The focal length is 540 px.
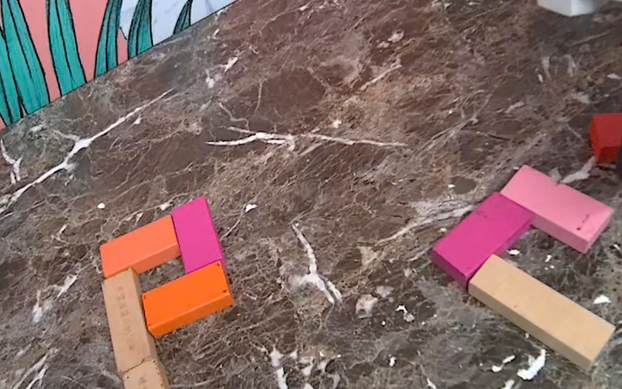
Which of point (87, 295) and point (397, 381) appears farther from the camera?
point (87, 295)

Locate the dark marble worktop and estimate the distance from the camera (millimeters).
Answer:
(350, 39), 523 millimeters

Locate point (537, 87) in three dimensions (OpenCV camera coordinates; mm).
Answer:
(174, -76, 442)

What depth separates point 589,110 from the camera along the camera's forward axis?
41.7cm

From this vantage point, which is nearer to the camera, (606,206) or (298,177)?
(606,206)

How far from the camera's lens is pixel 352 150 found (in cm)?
43.8

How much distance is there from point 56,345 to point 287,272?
0.176 metres

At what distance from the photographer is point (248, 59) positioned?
0.536 metres

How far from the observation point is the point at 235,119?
0.487m

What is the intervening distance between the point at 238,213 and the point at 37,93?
31.1 cm

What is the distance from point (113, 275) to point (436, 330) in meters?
0.231

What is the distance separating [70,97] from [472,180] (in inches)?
16.00

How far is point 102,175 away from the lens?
47.8 centimetres

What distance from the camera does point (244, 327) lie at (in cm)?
36.0

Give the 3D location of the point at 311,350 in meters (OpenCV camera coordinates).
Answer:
(-0.001, 0.094, 0.342)

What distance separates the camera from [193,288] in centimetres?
36.8

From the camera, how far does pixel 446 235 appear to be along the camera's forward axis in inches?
14.08

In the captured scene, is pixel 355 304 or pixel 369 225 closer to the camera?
pixel 355 304
